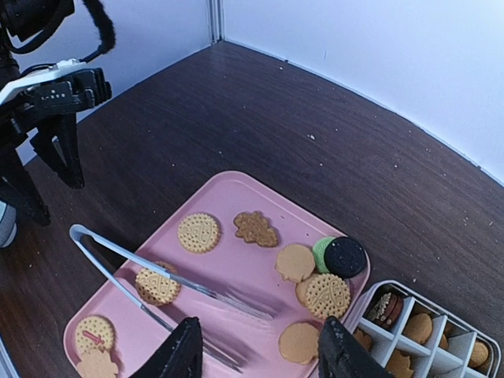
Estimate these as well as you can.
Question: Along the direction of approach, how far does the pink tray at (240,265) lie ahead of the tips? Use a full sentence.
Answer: Looking down the gripper's axis, the fingertips are behind the pink tray at (240,265) by 16 centimeters.

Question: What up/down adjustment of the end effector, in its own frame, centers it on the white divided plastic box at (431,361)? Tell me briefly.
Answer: The gripper should go 13 centimeters down.

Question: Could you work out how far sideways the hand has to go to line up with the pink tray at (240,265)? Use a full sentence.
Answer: Measured left/right from the fingertips, the pink tray at (240,265) sits 2 centimeters left.

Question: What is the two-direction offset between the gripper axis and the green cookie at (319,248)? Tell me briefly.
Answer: Go 7 centimeters right and 9 centimeters down.

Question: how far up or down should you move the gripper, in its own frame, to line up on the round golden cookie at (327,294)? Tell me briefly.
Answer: Move the gripper 11 centimeters down.

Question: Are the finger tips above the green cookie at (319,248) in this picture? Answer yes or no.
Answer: No.

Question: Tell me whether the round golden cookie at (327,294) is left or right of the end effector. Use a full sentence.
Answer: In this image, the round golden cookie at (327,294) sits on the gripper's right.

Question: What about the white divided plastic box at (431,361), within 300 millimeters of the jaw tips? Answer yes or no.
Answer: Yes.

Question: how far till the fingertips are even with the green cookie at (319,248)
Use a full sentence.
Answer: The approach-axis offset between the TCP and the green cookie at (319,248) is 17 centimeters.

